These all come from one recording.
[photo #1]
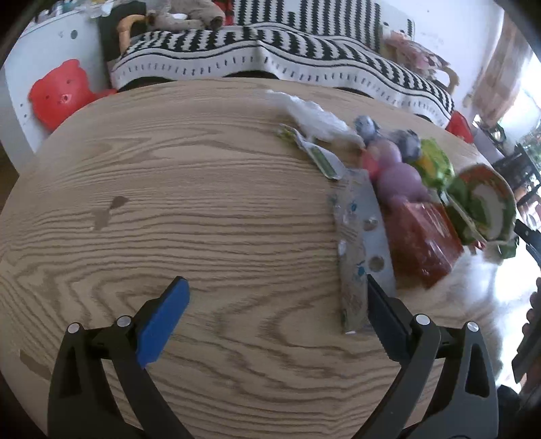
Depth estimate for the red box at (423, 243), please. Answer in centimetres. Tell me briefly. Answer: About 11 cm from the camera.
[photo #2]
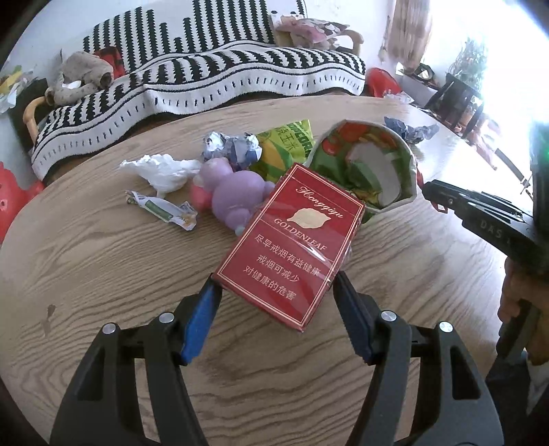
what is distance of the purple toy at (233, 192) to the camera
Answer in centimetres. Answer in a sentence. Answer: The camera is 15 cm from the purple toy at (233, 192).
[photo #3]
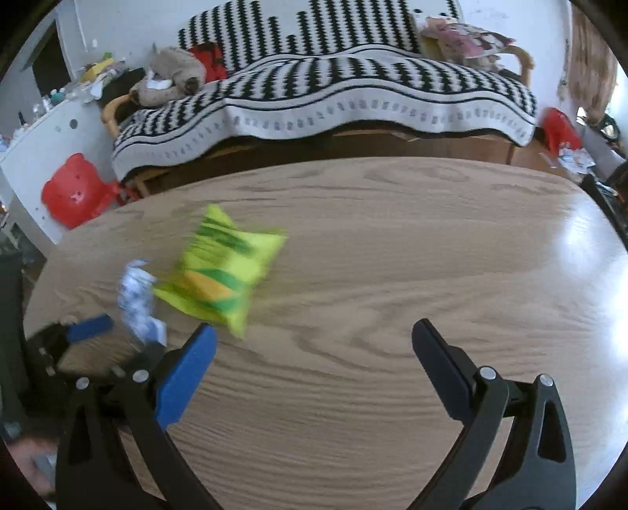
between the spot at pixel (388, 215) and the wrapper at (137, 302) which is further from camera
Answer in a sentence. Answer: My answer is the spot at pixel (388, 215).
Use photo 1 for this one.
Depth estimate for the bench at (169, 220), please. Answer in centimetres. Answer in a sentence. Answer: That's 14 cm.
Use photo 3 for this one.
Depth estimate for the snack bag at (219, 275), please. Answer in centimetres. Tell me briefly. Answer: 15 cm or so.
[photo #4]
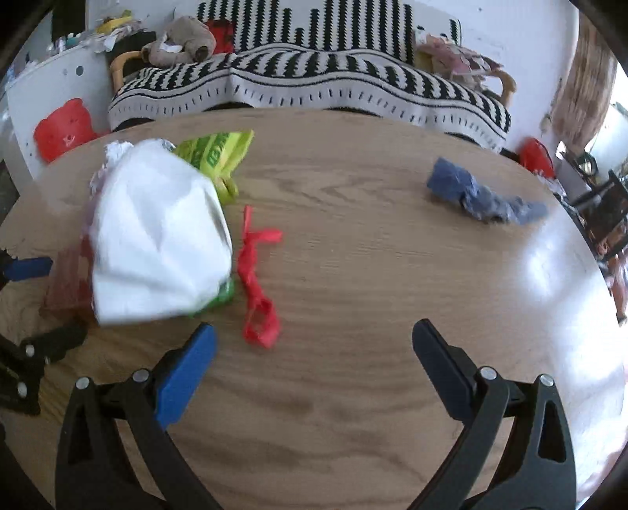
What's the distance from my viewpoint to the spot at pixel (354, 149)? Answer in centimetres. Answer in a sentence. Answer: It's 24 cm away.
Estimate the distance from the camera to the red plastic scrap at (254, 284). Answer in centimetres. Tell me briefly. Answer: Depth: 13 cm.
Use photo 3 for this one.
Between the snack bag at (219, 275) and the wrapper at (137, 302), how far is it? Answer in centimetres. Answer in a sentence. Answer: That's roughly 9 cm.
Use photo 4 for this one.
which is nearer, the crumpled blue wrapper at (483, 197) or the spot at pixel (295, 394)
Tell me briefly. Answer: Going with the spot at pixel (295, 394).
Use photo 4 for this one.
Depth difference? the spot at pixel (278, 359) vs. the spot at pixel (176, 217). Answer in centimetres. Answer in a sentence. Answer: It's 4 cm farther away.
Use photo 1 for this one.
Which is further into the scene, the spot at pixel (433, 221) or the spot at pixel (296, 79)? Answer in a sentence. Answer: The spot at pixel (296, 79) is the farther one.
